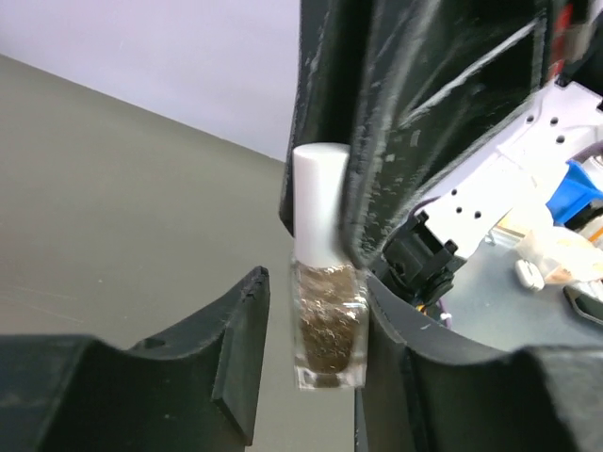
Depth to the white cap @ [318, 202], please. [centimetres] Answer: The range from the camera to the white cap @ [318, 202] is 9.1 centimetres.
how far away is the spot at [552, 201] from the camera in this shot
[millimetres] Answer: The depth of the spot at [552, 201] is 887 millimetres.
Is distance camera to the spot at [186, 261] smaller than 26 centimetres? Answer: No.
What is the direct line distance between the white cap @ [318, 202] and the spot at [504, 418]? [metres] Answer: The white cap @ [318, 202] and the spot at [504, 418] are 0.061 metres apart.
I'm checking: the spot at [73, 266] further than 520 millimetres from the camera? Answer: No.
